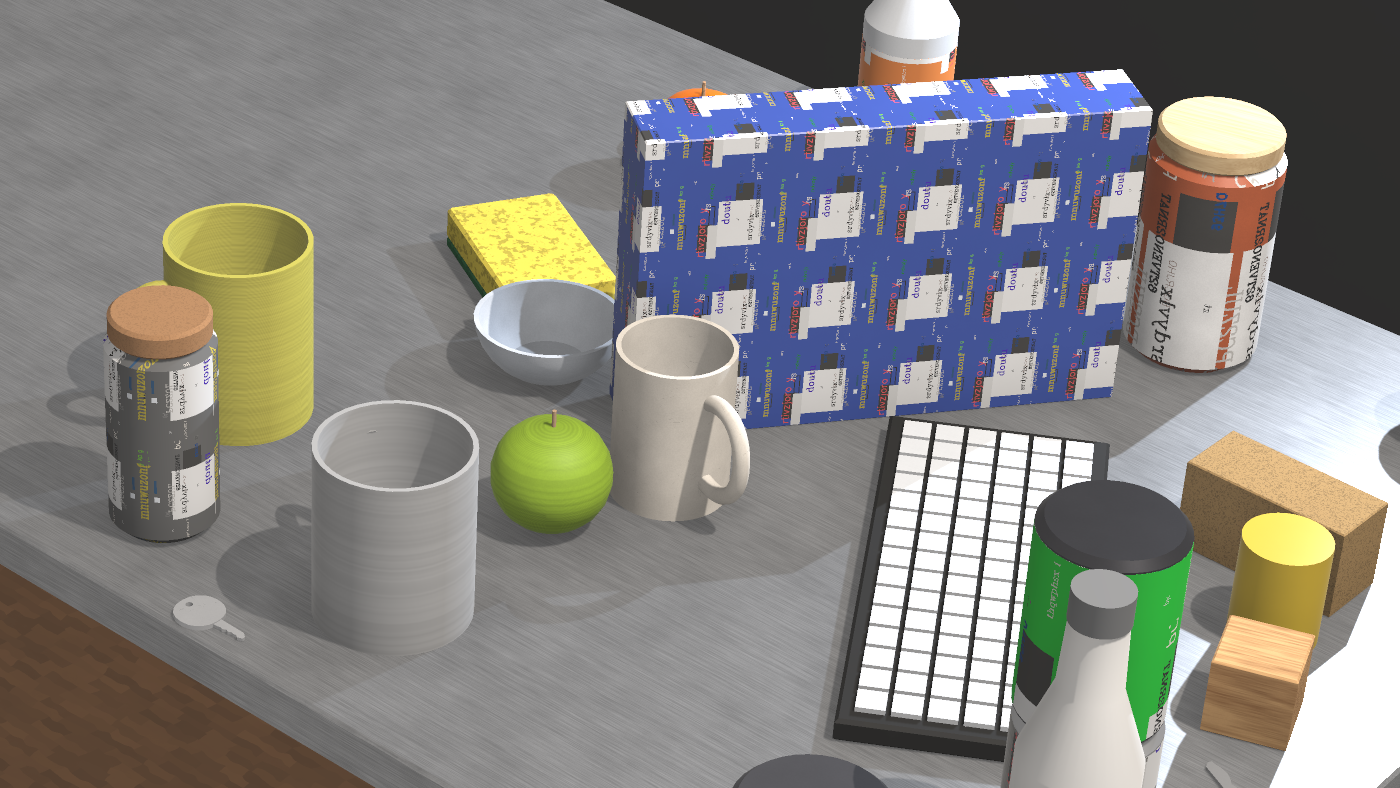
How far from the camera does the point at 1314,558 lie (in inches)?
74.80

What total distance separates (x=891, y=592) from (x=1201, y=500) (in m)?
0.194

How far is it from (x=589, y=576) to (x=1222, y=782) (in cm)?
36.7

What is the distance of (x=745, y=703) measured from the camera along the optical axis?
6.118 feet

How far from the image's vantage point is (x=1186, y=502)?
6.557 feet

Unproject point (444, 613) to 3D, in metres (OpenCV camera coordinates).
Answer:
(-0.136, 0.116, 1.880)

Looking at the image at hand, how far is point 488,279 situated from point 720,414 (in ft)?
0.914

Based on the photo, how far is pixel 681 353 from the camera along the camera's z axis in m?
2.022

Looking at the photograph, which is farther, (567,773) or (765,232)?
(765,232)

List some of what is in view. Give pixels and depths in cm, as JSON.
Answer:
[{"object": "sponge", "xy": [524, 244], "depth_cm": 220.4}, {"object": "jar", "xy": [162, 413], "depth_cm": 190.4}]

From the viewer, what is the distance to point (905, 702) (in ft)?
6.055

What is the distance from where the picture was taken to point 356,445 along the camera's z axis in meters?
1.902

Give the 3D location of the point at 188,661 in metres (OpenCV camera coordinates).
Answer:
(-0.274, 0.143, 1.897)

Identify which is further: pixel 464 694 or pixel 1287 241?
pixel 1287 241

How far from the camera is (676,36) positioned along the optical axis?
252.0 cm

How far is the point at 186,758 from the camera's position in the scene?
3098 millimetres

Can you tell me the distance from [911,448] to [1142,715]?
0.419 meters

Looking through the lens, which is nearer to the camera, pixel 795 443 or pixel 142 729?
pixel 795 443
